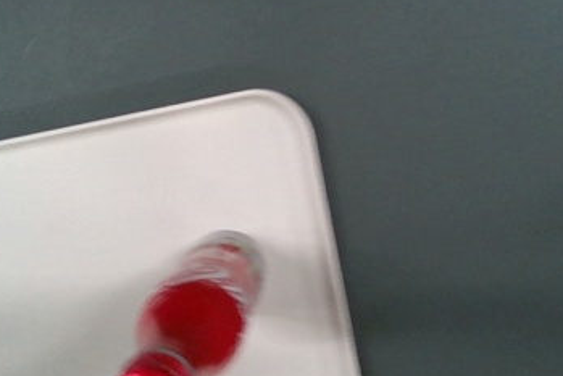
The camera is 39.5 centimetres above the tabletop.
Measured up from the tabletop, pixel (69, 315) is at 0.0 centimetres.
